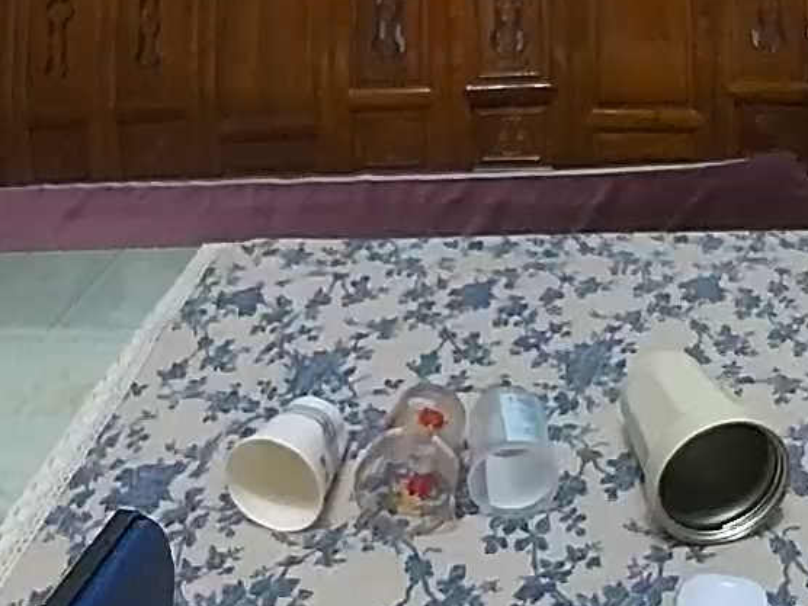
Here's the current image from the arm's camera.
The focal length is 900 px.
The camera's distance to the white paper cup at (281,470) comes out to 556 millimetres.
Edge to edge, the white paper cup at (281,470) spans 66 millimetres.
